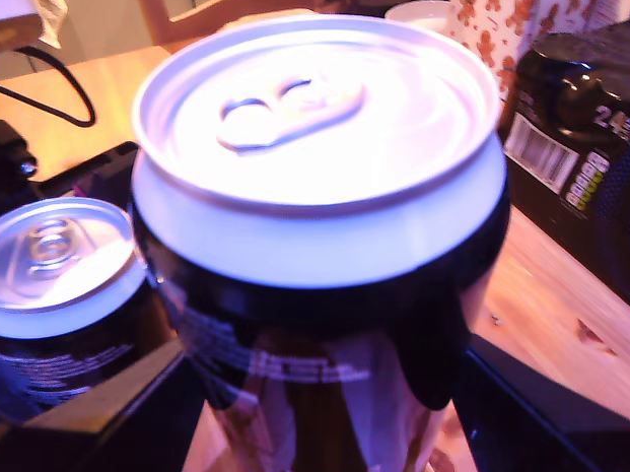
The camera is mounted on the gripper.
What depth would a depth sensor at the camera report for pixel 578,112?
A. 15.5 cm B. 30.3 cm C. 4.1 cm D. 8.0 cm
B
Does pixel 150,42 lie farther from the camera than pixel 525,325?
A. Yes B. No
A
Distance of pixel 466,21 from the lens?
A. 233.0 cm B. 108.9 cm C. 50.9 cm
C
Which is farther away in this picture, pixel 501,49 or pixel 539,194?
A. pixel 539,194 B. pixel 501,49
B
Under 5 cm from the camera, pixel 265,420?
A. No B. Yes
A
